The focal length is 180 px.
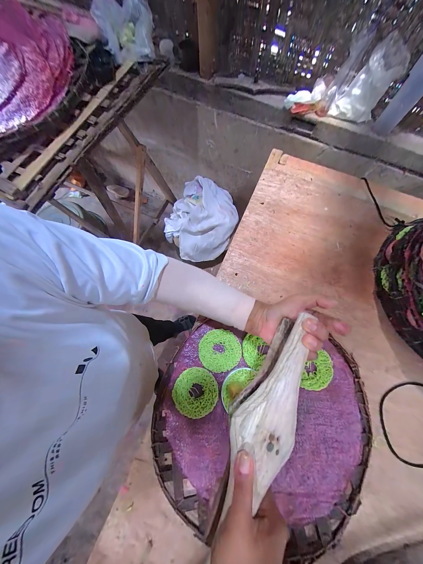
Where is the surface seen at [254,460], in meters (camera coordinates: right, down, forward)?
(0.044, 0.180, 0.181)

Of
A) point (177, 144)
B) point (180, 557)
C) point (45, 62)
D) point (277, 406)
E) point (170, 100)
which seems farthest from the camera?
point (177, 144)

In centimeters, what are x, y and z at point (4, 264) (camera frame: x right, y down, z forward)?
(-16.7, -1.4, 14.5)

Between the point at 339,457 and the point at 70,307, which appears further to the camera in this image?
the point at 339,457

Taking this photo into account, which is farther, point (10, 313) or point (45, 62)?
point (45, 62)

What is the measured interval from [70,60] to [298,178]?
68.8 centimetres

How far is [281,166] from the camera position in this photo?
0.479 meters

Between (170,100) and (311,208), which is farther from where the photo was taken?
(170,100)

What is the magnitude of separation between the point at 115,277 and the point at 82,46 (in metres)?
0.683

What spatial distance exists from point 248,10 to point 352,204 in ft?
2.293

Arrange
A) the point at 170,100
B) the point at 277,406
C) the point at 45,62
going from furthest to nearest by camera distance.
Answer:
the point at 170,100, the point at 45,62, the point at 277,406

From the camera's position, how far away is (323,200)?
451 millimetres

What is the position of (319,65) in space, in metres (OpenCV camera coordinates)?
(0.364, -0.727, 0.604)

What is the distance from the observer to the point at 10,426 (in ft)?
0.495

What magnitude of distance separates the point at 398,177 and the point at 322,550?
1.103m

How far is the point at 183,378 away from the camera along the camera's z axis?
1.104 feet

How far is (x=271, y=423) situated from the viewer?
0.626ft

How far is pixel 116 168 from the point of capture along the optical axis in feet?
5.015

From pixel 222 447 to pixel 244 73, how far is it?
1.152 m

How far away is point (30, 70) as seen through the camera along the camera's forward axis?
45.1 centimetres

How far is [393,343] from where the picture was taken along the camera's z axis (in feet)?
1.201

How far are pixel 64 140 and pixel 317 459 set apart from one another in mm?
843

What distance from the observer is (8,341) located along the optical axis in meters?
0.152
